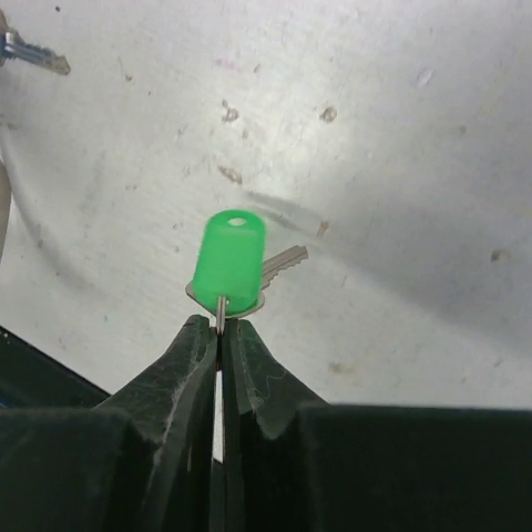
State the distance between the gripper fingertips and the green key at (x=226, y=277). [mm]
My estimate: 15 mm.
